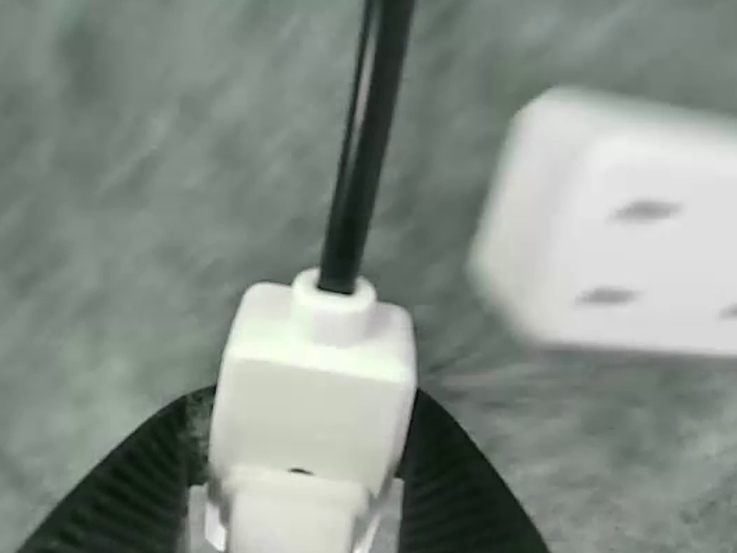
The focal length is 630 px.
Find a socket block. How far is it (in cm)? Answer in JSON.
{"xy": [627, 223], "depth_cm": 7.4}
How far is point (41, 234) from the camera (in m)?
0.101
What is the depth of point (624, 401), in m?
0.118
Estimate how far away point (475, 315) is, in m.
0.108
